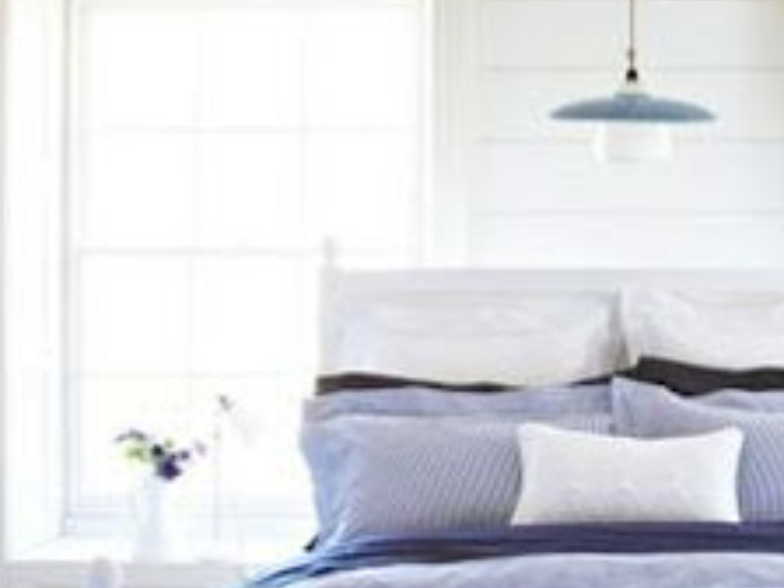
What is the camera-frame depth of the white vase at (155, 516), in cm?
615.6
